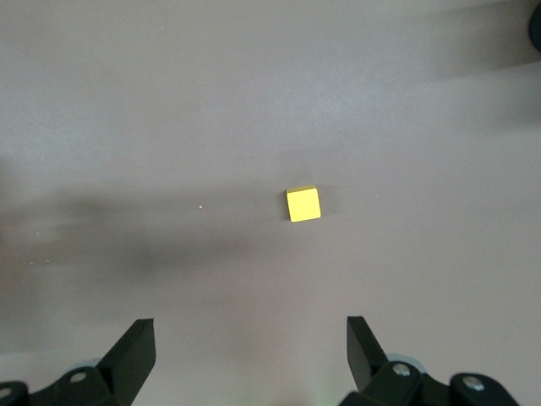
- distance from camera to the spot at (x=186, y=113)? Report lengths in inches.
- approx. 22.0 in
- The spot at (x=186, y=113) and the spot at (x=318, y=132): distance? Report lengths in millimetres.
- approx. 227 mm
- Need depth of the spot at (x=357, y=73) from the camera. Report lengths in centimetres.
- approx. 53.6 cm
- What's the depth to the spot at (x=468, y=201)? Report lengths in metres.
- approx. 0.571 m
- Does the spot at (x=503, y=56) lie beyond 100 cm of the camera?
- no
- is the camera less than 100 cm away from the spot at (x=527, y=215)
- yes
